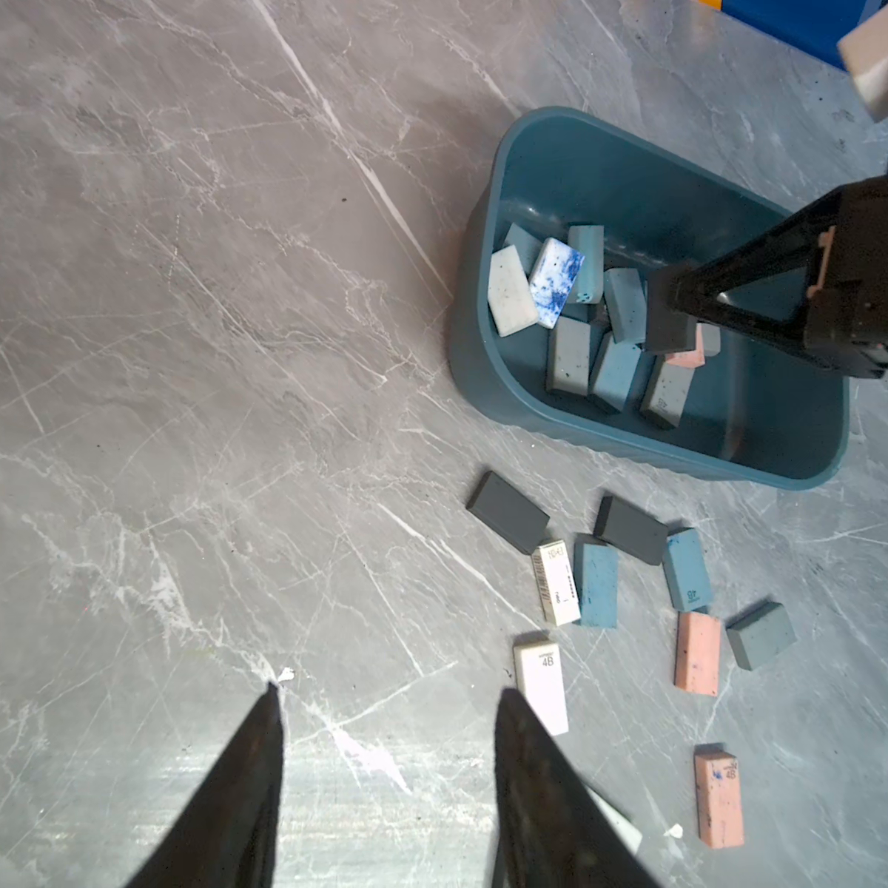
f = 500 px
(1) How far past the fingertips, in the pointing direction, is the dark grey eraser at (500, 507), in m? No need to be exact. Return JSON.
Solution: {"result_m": 0.17}
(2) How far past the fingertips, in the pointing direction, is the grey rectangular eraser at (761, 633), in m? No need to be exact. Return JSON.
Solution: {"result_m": 0.17}
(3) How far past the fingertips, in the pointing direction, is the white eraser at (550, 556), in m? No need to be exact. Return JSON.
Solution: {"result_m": 0.16}
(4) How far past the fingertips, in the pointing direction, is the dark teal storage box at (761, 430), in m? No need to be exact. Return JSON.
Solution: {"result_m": 0.24}
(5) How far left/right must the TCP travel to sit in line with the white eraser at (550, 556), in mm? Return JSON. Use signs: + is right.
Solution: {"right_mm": 89}
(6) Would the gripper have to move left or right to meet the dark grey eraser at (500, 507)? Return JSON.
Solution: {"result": "right"}
